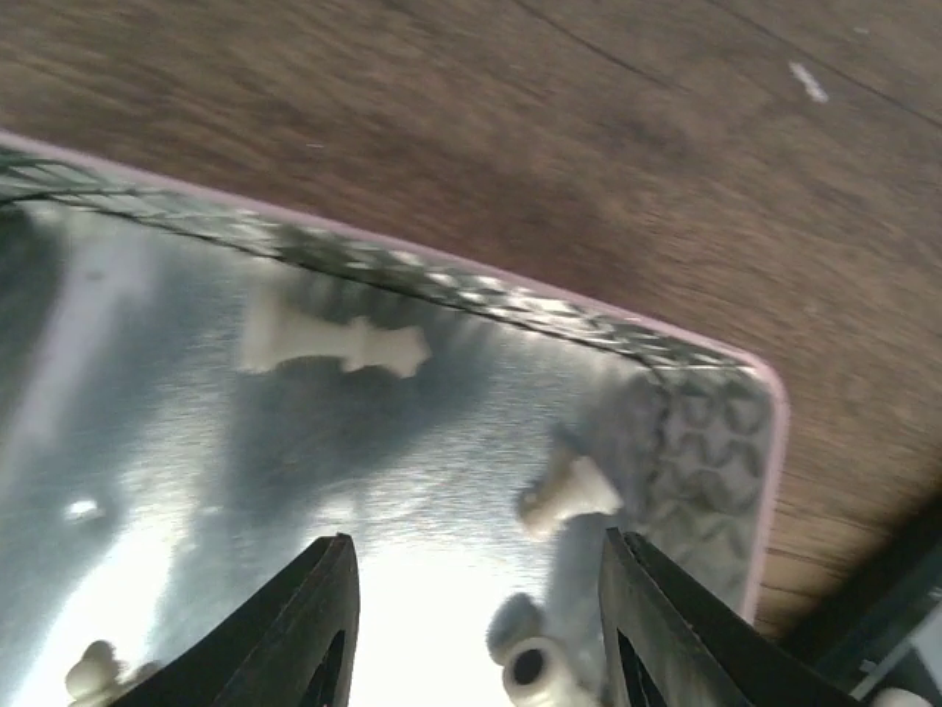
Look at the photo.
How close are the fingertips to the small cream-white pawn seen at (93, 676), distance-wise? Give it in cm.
roughly 9.9 cm
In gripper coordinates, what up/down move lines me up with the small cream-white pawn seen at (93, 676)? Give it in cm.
Move the gripper 4.6 cm down.
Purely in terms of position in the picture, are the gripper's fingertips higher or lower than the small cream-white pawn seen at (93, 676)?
The gripper's fingertips are higher in the picture.
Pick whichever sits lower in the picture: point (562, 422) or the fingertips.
The fingertips are lower in the picture.
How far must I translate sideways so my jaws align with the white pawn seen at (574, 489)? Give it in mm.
Should be 26 mm right.
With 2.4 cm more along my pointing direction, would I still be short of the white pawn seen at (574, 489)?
yep
